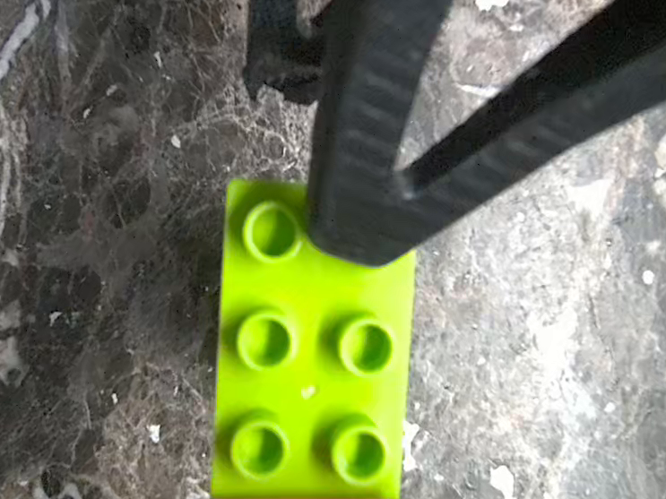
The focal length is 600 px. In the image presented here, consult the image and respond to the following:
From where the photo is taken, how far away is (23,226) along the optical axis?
0.703 ft

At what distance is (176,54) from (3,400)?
0.444ft

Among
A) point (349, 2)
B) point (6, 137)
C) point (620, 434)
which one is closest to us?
point (349, 2)

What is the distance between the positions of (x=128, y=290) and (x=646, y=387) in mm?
198

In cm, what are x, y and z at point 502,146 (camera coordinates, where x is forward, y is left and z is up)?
(8.1, -2.2, 1.3)

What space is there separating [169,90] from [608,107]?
0.573 feet

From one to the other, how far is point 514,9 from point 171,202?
14.5cm

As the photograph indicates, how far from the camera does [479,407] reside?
0.762 ft

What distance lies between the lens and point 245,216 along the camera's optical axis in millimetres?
97

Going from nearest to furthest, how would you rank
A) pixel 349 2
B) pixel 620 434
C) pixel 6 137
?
pixel 349 2 → pixel 6 137 → pixel 620 434

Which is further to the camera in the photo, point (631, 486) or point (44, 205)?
point (631, 486)

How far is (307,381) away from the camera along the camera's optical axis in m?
0.10

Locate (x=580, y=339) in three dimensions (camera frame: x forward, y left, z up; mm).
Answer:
(236, -92, -32)

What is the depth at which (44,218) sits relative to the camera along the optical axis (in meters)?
0.21

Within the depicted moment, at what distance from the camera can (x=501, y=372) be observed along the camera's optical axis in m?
0.23

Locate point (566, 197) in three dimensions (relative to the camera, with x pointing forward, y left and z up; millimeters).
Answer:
(234, -87, 19)

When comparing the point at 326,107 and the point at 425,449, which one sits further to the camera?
the point at 425,449

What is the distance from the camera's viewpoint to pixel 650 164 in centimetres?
23.7

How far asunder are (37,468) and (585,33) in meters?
0.22

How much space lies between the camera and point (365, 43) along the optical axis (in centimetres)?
6.7

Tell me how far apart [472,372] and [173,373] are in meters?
0.11

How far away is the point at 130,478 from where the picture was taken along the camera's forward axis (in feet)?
0.72

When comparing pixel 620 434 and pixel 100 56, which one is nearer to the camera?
pixel 100 56
